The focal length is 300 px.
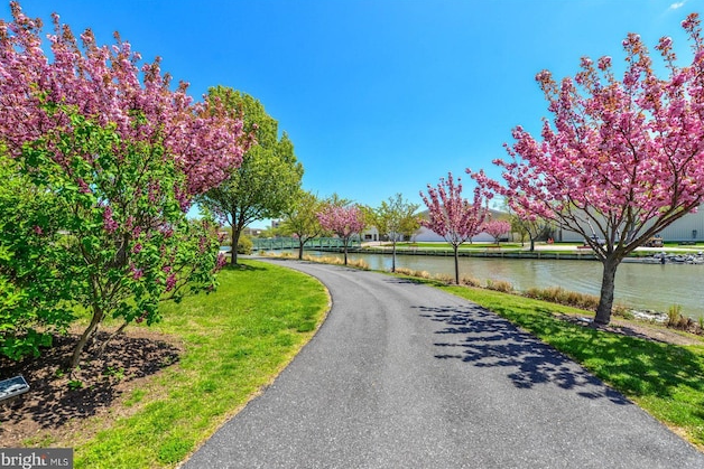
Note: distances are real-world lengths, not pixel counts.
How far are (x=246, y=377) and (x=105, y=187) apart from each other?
4591 mm

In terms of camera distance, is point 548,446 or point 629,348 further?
point 629,348

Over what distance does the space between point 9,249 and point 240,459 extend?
4699 millimetres

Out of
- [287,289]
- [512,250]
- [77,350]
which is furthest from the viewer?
[512,250]

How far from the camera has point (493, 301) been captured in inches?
540

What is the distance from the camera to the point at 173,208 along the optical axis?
5.90 metres

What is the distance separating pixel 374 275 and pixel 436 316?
1177 centimetres

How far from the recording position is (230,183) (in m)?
21.7

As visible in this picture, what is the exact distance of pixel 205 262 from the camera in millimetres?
6614

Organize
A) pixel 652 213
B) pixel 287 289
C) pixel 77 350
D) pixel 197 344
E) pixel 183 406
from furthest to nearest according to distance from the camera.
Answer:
pixel 287 289
pixel 652 213
pixel 197 344
pixel 77 350
pixel 183 406

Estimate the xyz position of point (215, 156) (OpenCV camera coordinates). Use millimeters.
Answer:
(-4596, -2651, 10159)

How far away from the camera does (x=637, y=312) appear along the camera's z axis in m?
14.2

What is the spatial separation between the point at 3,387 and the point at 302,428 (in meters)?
4.60

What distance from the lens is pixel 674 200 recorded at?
30.9 feet

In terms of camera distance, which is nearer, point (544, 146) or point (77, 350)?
point (77, 350)

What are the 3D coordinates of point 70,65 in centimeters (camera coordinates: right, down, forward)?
(-705, -424, 756)

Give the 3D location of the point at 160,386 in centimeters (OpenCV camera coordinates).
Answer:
(-369, 294, 582)

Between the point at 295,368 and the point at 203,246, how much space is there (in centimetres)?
345

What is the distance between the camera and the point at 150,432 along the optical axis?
439cm

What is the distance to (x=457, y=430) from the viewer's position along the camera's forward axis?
14.9 feet

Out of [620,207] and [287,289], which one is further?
[287,289]

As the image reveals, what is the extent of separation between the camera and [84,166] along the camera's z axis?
4.90 m

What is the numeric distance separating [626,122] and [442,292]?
1032cm
